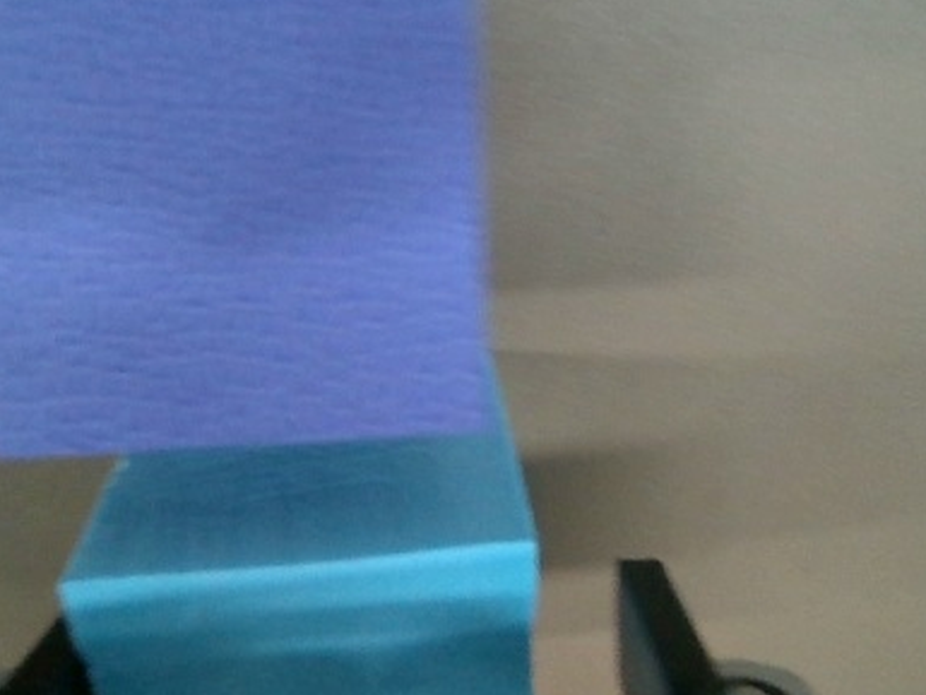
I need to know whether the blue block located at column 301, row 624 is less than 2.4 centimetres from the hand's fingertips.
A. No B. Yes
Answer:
A.
